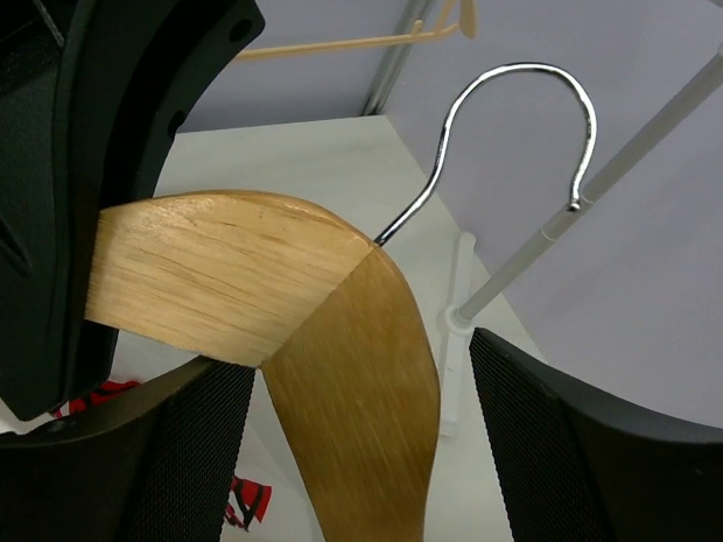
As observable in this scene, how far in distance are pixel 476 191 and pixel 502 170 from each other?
6.8 centimetres

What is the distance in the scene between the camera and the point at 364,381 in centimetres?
11.1

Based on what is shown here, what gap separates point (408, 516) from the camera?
118 millimetres

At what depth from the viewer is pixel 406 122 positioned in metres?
0.912

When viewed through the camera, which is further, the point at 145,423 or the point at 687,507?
the point at 145,423

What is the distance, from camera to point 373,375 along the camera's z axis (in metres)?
0.111

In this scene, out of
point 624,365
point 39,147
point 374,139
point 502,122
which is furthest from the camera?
point 374,139

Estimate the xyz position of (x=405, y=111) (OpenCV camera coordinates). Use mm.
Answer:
(87, -316, 906)

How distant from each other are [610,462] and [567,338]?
28.60 inches

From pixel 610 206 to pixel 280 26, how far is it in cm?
55.5

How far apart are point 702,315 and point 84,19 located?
2.212ft

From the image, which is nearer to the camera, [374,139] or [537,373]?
[537,373]

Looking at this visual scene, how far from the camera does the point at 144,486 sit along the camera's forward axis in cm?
7.6

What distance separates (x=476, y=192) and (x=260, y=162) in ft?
1.238

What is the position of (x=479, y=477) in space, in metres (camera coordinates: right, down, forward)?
(0.162, 0.282, 0.617)

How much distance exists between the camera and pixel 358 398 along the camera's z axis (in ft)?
0.367

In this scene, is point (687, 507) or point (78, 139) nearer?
point (687, 507)

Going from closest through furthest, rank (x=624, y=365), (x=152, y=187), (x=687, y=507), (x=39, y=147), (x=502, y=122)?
(x=687, y=507) < (x=39, y=147) < (x=152, y=187) < (x=624, y=365) < (x=502, y=122)

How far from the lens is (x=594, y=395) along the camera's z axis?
0.288 feet

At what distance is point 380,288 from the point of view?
10.7 cm

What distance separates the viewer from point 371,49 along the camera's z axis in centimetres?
83.6

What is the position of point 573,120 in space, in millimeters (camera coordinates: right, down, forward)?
(294, -209, 629)

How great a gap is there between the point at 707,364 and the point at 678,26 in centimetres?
40.3
